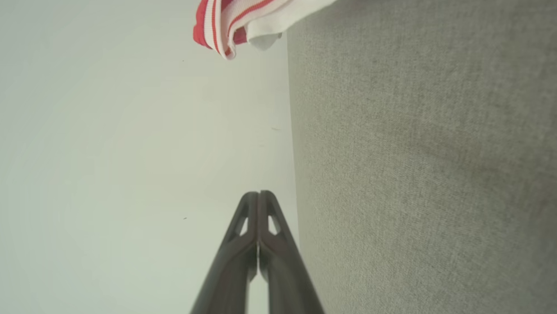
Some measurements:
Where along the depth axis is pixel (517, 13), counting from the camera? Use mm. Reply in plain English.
Looking through the camera, pixel (517, 13) is about 99 mm away.
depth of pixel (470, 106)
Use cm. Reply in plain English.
The camera sees pixel (470, 106) at a depth of 12.3 cm.
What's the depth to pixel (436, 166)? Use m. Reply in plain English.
The distance between the lens and pixel (436, 166) is 0.147 m.
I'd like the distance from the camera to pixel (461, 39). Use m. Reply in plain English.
Seen from the camera, pixel (461, 39) lies at a depth of 0.122 m.
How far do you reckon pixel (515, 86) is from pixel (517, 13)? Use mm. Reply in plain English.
The Euclidean distance from pixel (515, 86) to pixel (517, 13) measures 26 mm.
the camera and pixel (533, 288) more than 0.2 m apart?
nope
